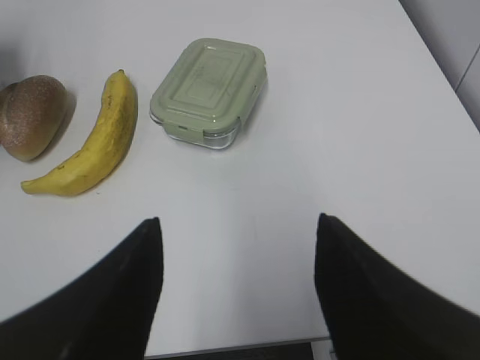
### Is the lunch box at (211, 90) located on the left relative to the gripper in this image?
Yep.

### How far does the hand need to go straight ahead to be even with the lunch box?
11.7 inches.

